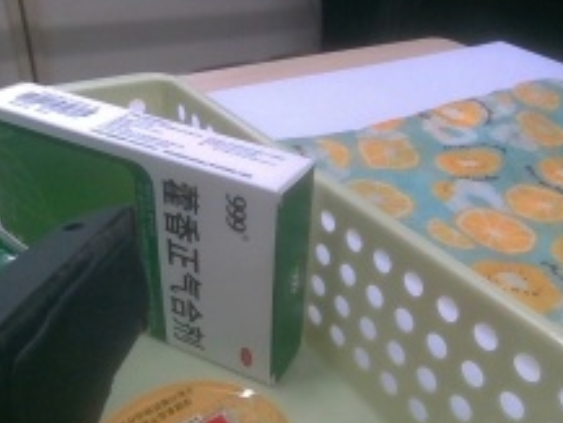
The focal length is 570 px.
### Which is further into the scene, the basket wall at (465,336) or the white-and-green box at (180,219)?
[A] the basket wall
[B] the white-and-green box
[B]

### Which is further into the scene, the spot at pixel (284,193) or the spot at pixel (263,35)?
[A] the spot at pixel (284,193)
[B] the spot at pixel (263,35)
[B]

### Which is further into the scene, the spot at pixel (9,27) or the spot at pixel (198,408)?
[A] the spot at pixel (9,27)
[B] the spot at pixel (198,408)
[A]

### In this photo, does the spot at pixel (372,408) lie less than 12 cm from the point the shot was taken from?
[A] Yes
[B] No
[B]

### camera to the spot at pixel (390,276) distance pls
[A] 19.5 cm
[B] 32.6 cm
[A]

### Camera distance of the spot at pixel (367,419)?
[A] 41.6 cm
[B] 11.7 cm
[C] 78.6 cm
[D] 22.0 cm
[D]

